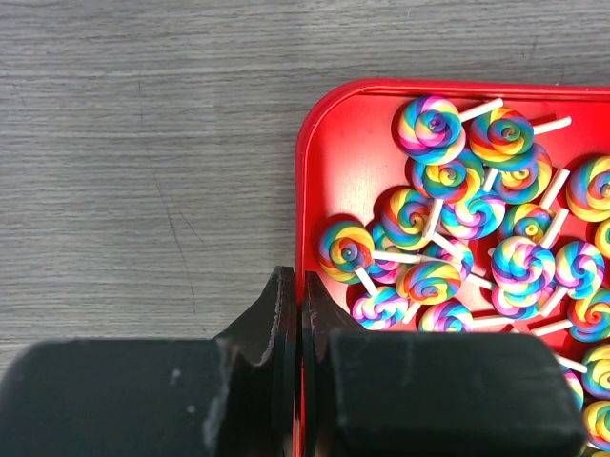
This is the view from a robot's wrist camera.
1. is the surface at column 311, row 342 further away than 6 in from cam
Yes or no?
No
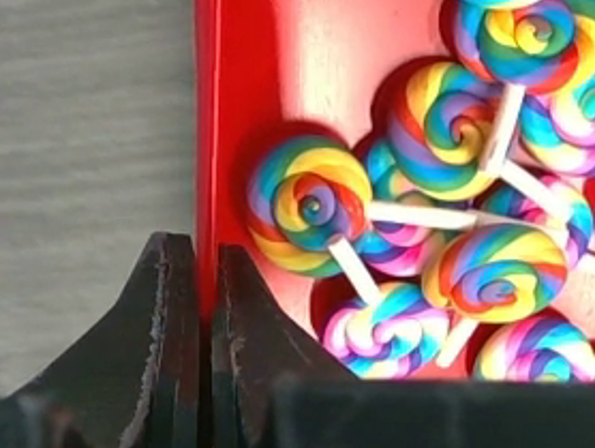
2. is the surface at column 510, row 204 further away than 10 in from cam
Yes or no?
No
